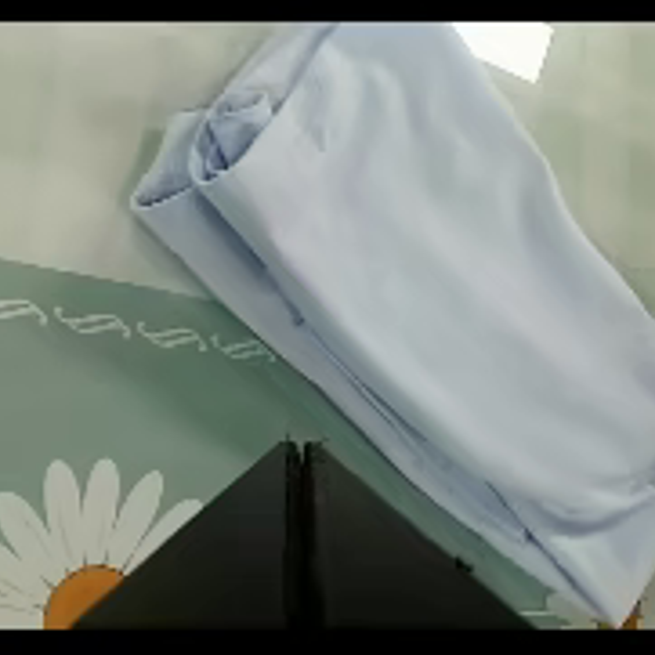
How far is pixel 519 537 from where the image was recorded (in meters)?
0.450

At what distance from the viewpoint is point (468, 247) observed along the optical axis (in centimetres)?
46.0

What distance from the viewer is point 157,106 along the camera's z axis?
0.369m

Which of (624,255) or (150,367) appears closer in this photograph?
(150,367)

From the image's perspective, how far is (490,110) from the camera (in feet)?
1.570

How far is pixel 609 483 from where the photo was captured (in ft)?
1.605

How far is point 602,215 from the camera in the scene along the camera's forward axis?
0.523 meters

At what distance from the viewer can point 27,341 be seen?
328mm

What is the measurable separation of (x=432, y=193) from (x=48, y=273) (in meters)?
0.204

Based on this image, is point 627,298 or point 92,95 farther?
point 627,298

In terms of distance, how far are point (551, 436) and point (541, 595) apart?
0.278 ft

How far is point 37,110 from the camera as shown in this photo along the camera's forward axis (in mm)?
340

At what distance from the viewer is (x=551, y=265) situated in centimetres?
49.5

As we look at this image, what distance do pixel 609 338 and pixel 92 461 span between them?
31.4cm

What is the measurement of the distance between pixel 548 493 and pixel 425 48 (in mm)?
242

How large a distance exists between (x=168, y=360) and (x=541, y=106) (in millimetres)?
274

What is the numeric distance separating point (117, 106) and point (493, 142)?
0.214 m

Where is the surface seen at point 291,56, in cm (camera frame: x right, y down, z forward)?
(-1.7, -12.7, 40.9)

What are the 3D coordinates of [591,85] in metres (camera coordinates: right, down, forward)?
(0.159, -0.146, 0.528)

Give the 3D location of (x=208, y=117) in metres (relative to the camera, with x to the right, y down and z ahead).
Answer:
(-0.052, -0.092, 0.382)

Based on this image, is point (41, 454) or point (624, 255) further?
point (624, 255)

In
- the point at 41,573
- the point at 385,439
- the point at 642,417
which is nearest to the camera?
the point at 41,573

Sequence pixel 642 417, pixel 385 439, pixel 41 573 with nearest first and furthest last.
pixel 41 573 < pixel 385 439 < pixel 642 417
